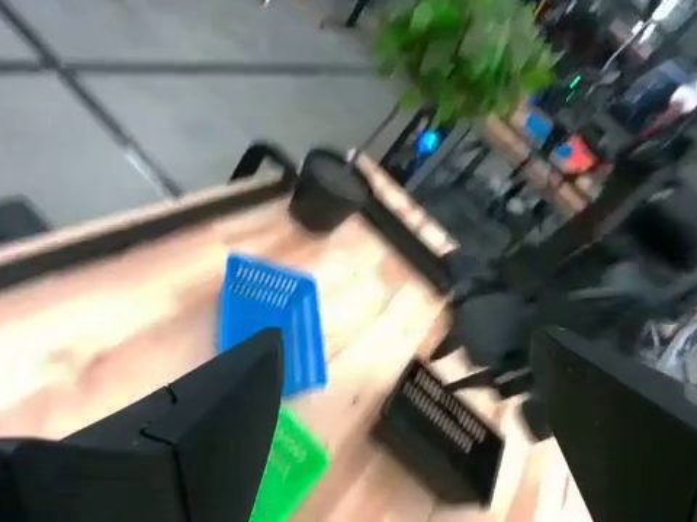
| pixel [209, 103] depth estimate | 9 feet. |
| pixel [206, 168] camera distance | 7 feet. |
| nearer of pixel [546, 479] and pixel [623, 77] | Pixel [546, 479]. |
| closer: pixel [386, 190] or pixel [192, 482] | Pixel [192, 482]. |
